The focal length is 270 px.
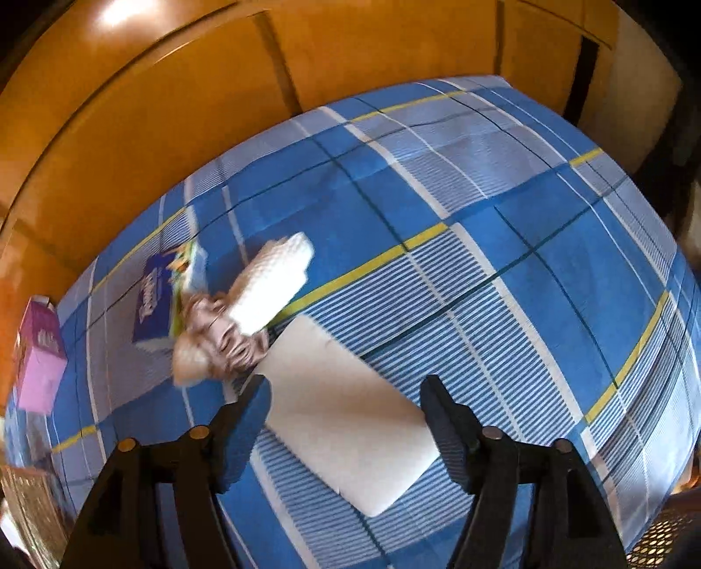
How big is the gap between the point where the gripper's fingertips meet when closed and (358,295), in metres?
0.051

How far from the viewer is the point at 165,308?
0.149m

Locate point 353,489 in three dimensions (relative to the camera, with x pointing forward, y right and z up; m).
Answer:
(0.104, 0.005, -0.085)

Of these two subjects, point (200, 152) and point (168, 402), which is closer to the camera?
point (168, 402)

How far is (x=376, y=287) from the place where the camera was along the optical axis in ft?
0.516

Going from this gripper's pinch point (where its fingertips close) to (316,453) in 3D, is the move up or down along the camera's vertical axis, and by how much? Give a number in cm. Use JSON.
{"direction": "down", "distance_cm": 3.3}

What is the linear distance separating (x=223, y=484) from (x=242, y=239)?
17.1 centimetres

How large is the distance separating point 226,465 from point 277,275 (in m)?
0.101

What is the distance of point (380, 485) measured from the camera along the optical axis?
102mm

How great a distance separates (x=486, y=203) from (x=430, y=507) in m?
0.196

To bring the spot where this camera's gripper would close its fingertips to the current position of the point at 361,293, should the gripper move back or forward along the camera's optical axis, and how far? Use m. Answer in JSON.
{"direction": "forward", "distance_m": 0.028}

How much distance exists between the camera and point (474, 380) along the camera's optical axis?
0.127 m

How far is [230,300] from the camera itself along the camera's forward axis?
0.432 ft

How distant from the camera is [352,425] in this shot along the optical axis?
0.115 meters

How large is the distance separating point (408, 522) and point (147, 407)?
7.51 inches

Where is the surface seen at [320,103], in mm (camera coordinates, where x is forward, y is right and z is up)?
(269, -29, 255)

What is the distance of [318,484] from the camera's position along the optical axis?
0.394 feet

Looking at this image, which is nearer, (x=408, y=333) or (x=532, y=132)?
(x=408, y=333)

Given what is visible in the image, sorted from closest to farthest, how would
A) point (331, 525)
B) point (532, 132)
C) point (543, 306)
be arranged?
point (331, 525) < point (543, 306) < point (532, 132)

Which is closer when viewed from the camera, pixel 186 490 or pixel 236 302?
pixel 186 490

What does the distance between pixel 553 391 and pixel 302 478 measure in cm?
14.9

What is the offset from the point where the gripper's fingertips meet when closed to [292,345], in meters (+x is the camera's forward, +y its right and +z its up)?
(0.006, -0.027, 0.016)

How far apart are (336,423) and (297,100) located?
1.114 ft

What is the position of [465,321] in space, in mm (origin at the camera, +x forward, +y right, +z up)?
(140, 68, -9)

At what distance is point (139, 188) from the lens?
239 millimetres

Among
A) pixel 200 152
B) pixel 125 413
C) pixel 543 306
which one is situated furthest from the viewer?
pixel 200 152

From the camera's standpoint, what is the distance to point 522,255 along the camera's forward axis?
5.78 inches
